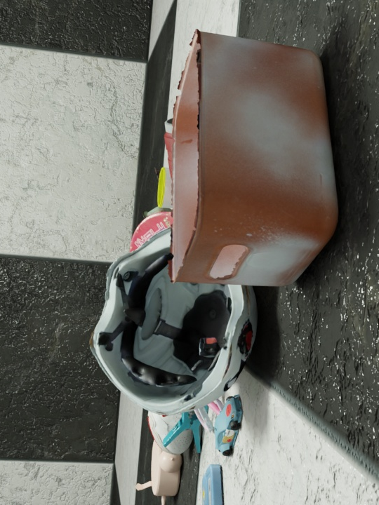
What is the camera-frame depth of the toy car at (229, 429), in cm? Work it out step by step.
Edges: (235, 394), (224, 455)
Real span across the line of sight ≈ 9.6 cm
Apparent span = √((235 - 224)² + (455 - 394)²) = 62 px
Focal length ≈ 640 px
Distance = focal length · real span / apparent span = 640 · 9.6 / 62 = 99.1 cm
